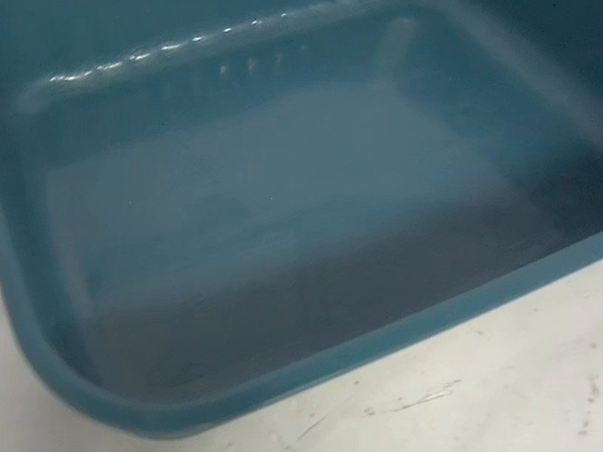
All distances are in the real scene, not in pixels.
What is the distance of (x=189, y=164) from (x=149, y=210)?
35 millimetres

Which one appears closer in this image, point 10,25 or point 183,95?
point 10,25

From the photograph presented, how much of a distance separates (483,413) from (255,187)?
13.9 centimetres

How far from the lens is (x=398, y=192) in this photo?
0.921 ft

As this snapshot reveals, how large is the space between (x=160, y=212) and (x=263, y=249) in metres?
0.054

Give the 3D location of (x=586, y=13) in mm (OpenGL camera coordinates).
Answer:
(158, 114, -340)

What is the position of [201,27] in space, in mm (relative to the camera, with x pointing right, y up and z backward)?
(-63, 115, -309)

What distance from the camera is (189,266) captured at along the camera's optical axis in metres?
0.231

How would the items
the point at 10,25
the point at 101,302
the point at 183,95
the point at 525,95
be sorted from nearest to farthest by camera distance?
the point at 101,302 → the point at 10,25 → the point at 183,95 → the point at 525,95

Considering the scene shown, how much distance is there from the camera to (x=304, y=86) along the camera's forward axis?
0.314 metres

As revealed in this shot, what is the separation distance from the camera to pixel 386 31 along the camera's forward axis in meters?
0.356

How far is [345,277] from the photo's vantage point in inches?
9.66

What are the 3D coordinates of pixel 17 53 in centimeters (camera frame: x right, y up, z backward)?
(-15.5, 9.0, -25.1)

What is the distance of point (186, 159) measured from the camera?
0.876 feet

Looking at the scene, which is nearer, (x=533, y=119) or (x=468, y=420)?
(x=468, y=420)

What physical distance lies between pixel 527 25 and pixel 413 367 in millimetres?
235

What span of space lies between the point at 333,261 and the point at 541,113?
0.552 ft

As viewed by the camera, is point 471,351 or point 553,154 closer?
point 471,351

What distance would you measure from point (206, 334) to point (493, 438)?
12.2 centimetres

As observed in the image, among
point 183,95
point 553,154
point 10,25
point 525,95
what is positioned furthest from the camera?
point 525,95

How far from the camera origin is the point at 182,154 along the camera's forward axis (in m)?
0.268

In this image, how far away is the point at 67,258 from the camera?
22.1 cm

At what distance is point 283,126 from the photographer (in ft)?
0.962
